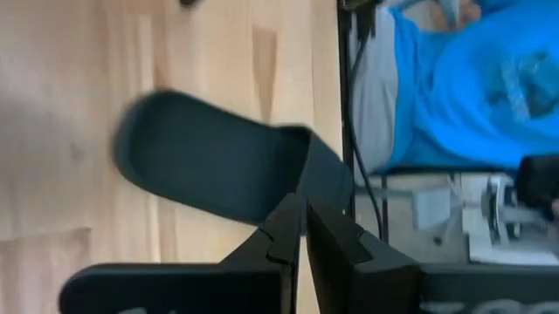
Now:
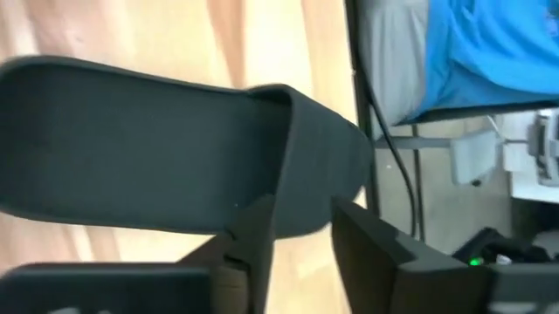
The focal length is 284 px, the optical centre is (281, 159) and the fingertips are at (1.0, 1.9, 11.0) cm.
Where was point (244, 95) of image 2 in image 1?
[278, 130]
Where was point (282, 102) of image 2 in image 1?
[300, 139]
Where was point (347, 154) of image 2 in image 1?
[337, 182]
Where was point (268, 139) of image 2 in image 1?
[287, 163]
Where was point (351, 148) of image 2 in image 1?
[340, 179]
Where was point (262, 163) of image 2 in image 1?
[281, 180]
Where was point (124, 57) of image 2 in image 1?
[200, 93]
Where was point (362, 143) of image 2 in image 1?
[347, 177]
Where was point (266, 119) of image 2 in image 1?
[288, 148]
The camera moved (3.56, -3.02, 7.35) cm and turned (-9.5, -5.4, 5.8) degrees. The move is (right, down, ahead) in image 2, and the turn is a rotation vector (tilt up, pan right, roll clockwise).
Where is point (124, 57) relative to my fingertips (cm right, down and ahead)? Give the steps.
In image 1: (200, 93)
Lens distortion: small
With the camera's turn undone = (200, 93) rotated by (9.5, 5.4, -5.8) degrees = (216, 51)
Shift in x = 216 - 124 = 92 px
Pixels from centre = 216 - 281 = -65 px
Depth = (focal length * move right - pixels from centre * move ahead) / shift = (284 * 3.56 - (-65) * 7.35) / 92 = (1011.04 - (-477.75)) / 92 = 1488.79 / 92 = 16.2 cm
Right of the camera: about -9.1 cm
Down from the camera: about -5.9 cm
From the fingertips = (right, down, depth) - fingertips = (-9.1, -5.9, 16.2) - (1.0, 1.9, 11.0) = (-10.1, -7.8, 5.2) cm
If I closed now, would that point be between the fingertips? no
